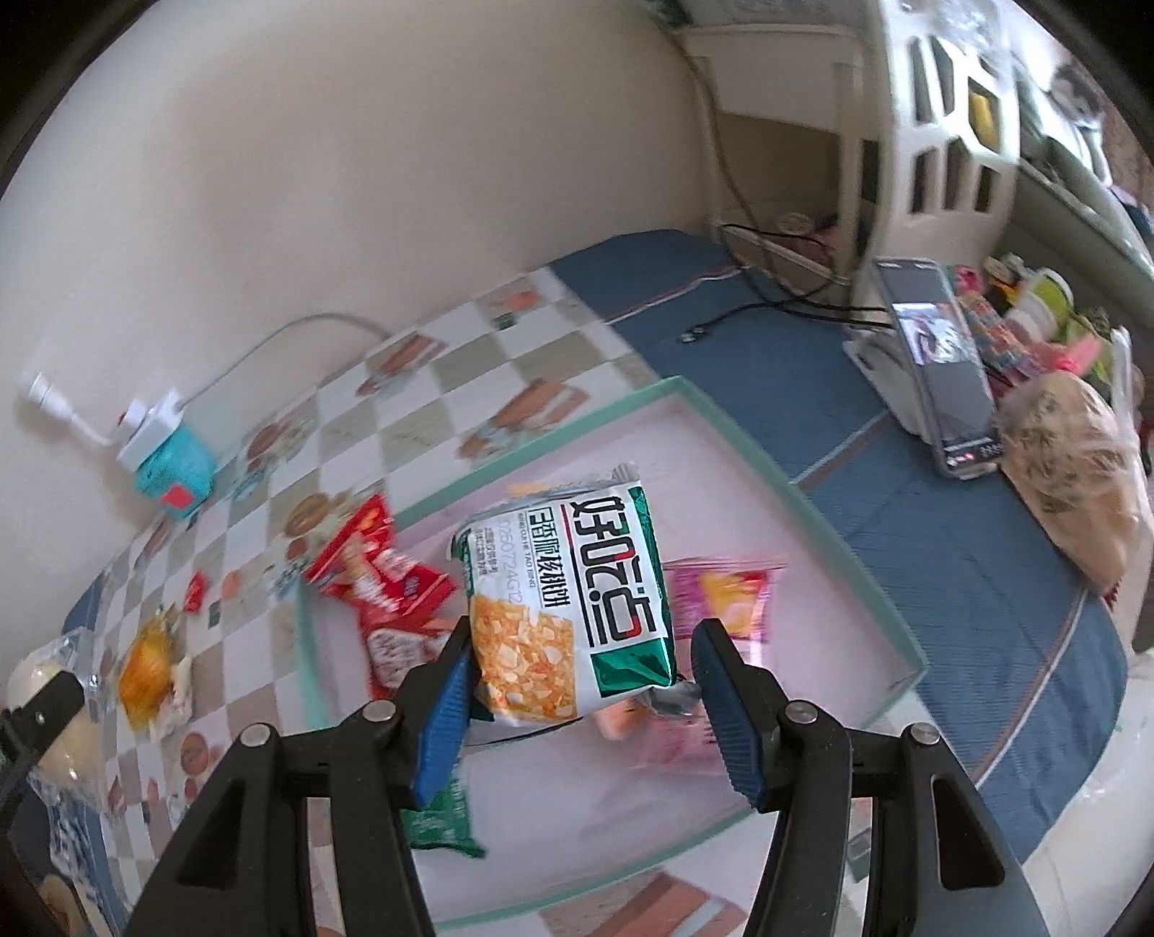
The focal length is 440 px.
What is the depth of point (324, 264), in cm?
35.7
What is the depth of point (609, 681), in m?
0.098
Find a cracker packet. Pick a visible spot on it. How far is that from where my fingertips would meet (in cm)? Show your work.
Where the fingertips would meet: at (588, 630), depth ≈ 12.9 cm
Cracker packet: at (570, 623), depth ≈ 10.4 cm
Ahead = object depth − fingertip depth = 10.4 − 12.9 = -2.5 cm
Right of the fingertips ≈ -0.4 cm
Down from the fingertips ≈ -0.9 cm
Total distance = √(ahead² + right² + down²) = √((-2.5)² + (-0.4)² + (-0.9)²) = 2.7 cm
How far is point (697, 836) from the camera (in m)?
0.148
